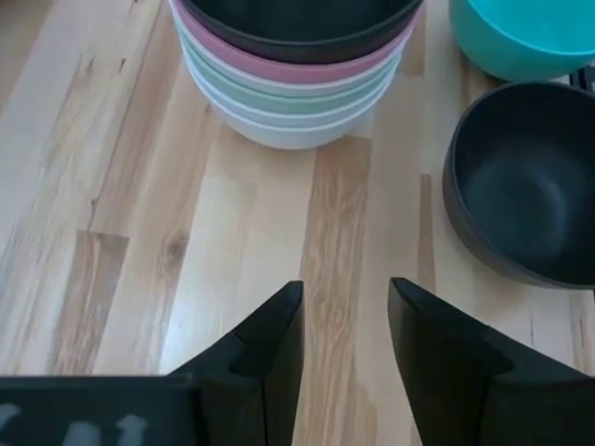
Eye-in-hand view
Operator: am i right that the point at (x=412, y=273) is further from camera than the point at (x=273, y=26)
A) No B) Yes
Robot: B
Operator: Is the point at (x=579, y=143) located more distant from the camera compared to the point at (x=16, y=37)?
A) No B) Yes
Robot: A
Operator: If I drew a straight line from the point at (x=16, y=37) to the point at (x=342, y=426), how long would it be?
A) 0.43 metres B) 0.22 metres
Robot: A
Operator: distance from camera to the point at (x=404, y=128)?
A) 0.35 metres B) 0.22 metres C) 0.14 metres
Robot: A
Operator: Tell me the distance between the camera and the point at (x=73, y=305).
A) 0.62 metres B) 0.13 metres C) 0.29 metres
Robot: C
Operator: the point at (x=342, y=426) further than 0.2 metres from cam
A) Yes B) No
Robot: A
Operator: Judging from the image, how far is the point at (x=73, y=305) from the point at (x=579, y=143)?
A) 0.21 metres B) 0.40 metres
Robot: B
